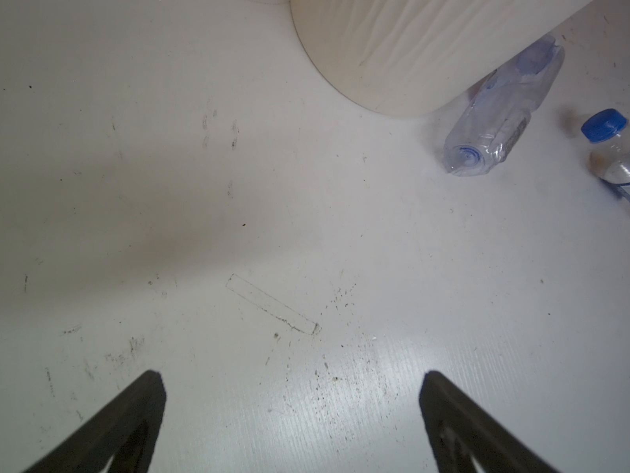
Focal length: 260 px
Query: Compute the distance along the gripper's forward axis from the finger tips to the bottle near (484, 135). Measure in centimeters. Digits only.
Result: 18.5
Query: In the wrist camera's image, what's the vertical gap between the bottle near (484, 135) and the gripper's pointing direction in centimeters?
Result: up: 5.6
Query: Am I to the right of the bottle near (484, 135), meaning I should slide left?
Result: no
